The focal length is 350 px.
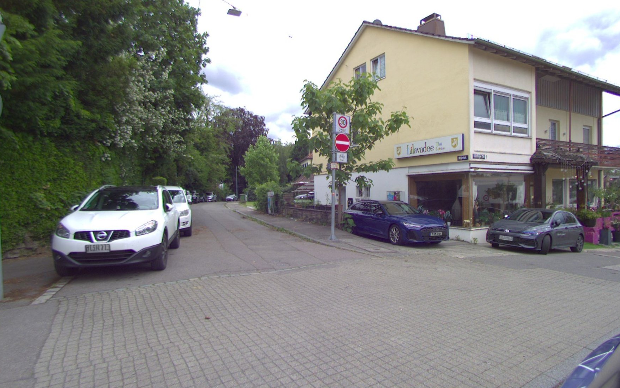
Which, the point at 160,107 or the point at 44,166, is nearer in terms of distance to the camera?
the point at 44,166

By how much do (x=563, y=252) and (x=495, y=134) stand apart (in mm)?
4779

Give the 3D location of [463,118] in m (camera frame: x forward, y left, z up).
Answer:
(13.06, -5.74, 2.71)

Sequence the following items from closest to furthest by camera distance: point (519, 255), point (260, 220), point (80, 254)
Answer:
point (80, 254) → point (519, 255) → point (260, 220)

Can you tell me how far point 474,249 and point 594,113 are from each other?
54.5 ft

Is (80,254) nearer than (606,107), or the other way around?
(80,254)

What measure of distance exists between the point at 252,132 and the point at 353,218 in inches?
2724

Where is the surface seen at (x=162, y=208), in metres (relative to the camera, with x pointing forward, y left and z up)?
(7.12, 3.00, -0.29)

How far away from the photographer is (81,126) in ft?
29.4

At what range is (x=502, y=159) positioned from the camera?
13733mm

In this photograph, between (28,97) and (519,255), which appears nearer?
(28,97)

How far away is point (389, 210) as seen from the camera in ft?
46.6

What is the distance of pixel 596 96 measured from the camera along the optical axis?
68.7 feet

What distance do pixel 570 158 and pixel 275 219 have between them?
534 inches

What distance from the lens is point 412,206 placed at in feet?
42.9

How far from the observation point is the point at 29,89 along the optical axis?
21.9ft

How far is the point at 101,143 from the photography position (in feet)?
34.5

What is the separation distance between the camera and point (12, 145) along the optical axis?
7.16 meters

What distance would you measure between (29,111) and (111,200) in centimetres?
232

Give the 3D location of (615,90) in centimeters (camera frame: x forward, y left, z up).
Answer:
(1920, -1674, 545)

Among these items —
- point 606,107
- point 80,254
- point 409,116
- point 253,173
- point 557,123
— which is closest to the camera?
point 80,254

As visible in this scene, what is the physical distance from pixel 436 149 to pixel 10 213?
1330 centimetres

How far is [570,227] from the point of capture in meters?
11.8
